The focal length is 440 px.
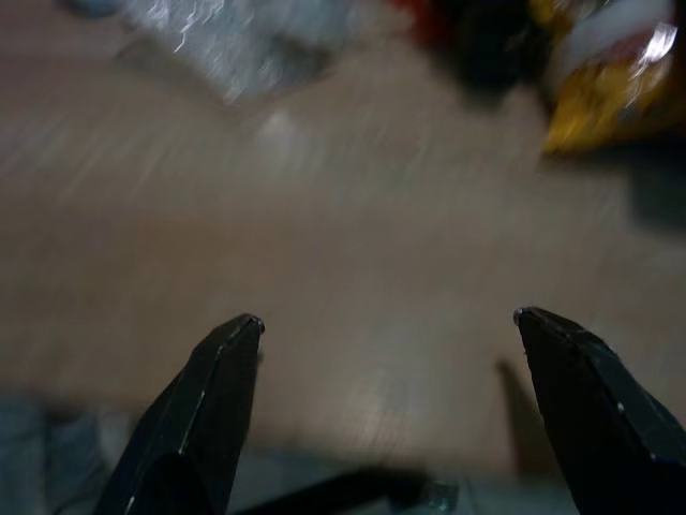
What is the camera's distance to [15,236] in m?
0.156

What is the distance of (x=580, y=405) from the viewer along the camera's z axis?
0.078 metres

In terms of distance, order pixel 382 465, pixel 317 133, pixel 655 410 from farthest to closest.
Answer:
pixel 317 133, pixel 382 465, pixel 655 410

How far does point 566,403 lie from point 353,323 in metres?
0.066

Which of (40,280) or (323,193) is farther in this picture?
(323,193)

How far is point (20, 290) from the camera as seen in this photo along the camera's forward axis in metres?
0.140

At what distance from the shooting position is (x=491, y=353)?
0.130 m

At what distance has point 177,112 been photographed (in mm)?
215

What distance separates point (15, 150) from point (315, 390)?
17.5 cm

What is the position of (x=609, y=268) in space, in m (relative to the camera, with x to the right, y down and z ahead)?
(0.092, 0.005, 0.154)

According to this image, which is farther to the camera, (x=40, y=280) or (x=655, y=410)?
(x=40, y=280)

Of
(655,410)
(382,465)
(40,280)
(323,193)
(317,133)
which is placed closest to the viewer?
(655,410)

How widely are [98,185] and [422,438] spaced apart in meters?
0.156

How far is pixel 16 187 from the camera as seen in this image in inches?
6.86

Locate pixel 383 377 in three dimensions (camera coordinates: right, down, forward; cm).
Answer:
(1.0, 3.4, 12.4)

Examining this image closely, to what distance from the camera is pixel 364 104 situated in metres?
0.224

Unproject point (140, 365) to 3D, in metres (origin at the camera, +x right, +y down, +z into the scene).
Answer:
(-0.059, 0.031, 0.124)

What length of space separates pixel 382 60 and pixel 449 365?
0.198m

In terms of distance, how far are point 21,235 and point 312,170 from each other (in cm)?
11.0

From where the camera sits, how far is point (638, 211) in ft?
0.577

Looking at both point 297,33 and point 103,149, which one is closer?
point 103,149

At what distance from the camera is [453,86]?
240mm

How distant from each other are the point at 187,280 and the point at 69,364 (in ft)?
0.133
